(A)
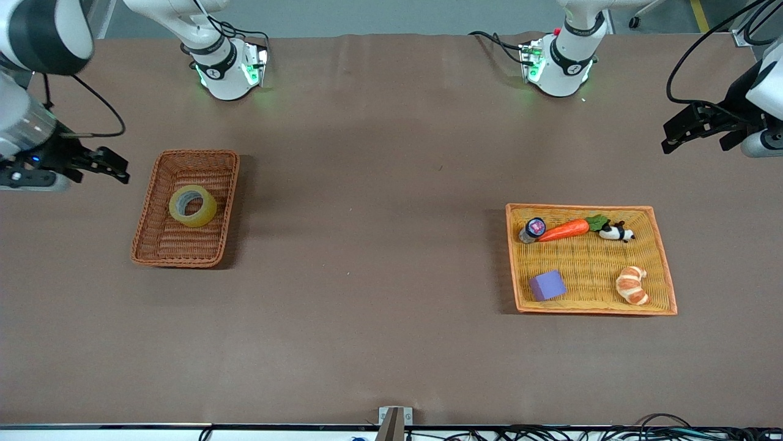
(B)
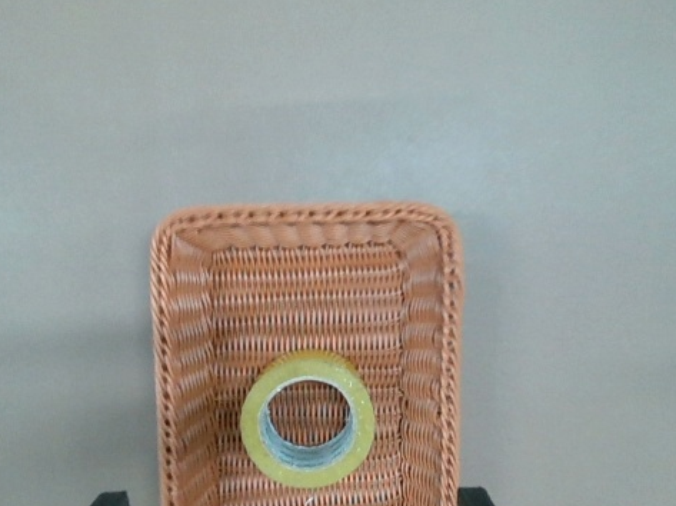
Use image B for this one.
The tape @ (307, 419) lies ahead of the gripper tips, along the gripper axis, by 32.6 cm.
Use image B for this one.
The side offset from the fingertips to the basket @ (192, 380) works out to 10.4 cm left.
